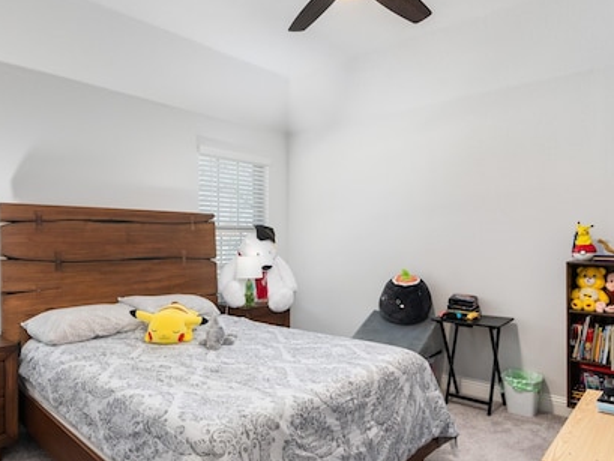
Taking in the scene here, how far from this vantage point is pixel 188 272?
12.5 feet

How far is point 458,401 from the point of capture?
3631 millimetres

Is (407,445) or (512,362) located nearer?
(407,445)

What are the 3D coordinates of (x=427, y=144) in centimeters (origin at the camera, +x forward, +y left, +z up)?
(401, -101, 72)

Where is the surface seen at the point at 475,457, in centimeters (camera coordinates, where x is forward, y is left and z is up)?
(270, -97, -131)

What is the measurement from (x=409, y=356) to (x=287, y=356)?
64cm

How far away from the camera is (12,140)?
2.91 metres

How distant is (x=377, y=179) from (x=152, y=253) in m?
2.11

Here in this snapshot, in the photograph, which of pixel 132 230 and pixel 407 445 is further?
pixel 132 230

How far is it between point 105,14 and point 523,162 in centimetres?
309

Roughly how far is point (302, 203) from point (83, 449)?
333 centimetres

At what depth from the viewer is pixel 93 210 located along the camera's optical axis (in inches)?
128

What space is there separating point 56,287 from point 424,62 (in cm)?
316

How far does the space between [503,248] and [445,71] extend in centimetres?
144

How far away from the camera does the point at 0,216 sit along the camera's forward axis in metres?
2.80

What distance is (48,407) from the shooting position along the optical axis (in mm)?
2327

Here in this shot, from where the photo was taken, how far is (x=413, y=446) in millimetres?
2311

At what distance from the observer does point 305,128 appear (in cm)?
481

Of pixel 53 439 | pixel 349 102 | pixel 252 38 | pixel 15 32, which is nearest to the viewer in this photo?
pixel 53 439

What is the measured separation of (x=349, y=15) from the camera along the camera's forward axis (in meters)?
3.19

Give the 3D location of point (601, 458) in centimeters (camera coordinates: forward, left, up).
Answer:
(137, -84, -66)

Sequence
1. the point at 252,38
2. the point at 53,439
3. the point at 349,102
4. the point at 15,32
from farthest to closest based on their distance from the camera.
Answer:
the point at 349,102 → the point at 252,38 → the point at 15,32 → the point at 53,439
